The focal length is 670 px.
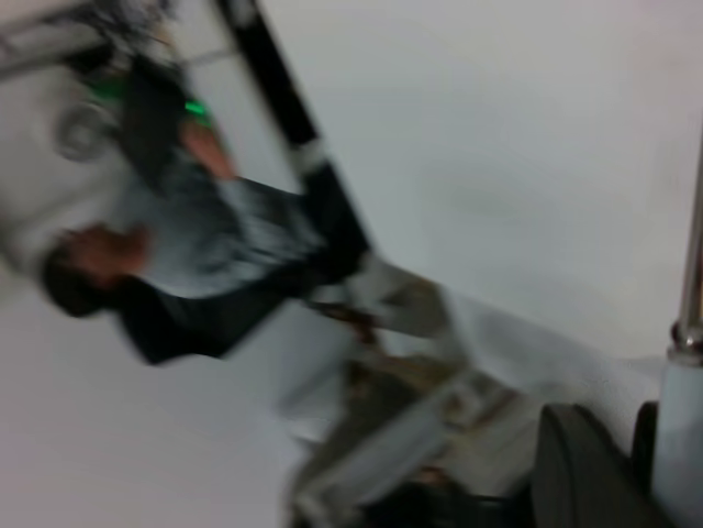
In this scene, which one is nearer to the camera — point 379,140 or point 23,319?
point 379,140

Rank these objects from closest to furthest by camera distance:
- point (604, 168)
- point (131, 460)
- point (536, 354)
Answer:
point (604, 168) < point (536, 354) < point (131, 460)

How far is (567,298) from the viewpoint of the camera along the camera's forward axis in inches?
21.73

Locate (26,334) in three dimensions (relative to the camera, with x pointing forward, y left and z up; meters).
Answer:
(2.387, 1.131, -0.230)

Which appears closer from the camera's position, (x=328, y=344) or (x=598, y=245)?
(x=598, y=245)

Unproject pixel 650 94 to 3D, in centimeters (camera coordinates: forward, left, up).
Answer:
(37.0, -16.7, 9.7)

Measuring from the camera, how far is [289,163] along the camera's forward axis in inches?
46.41

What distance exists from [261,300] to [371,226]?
3.824 ft

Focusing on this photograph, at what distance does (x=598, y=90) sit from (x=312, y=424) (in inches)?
80.79

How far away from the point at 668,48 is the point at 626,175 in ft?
0.30

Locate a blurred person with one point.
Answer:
[188, 265]

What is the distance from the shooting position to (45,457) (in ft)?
7.45

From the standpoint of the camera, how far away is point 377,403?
1669mm

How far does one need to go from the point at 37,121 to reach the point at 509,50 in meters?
2.52

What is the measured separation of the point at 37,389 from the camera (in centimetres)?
233.1

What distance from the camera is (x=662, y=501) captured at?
0.375 feet

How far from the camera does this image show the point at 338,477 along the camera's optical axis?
5.073 feet

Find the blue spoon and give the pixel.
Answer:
(680,430)

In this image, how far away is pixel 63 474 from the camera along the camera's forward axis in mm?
2265
